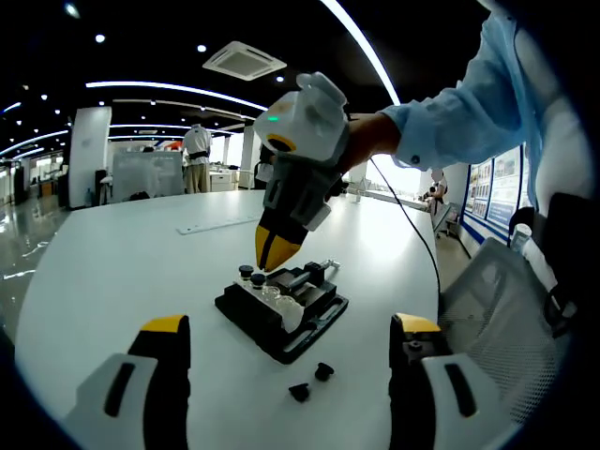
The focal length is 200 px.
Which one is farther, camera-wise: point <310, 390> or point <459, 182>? point <459, 182>
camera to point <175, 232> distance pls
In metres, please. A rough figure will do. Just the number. 0.5
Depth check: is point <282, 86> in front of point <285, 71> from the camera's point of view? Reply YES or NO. NO.
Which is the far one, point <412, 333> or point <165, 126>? point <165, 126>
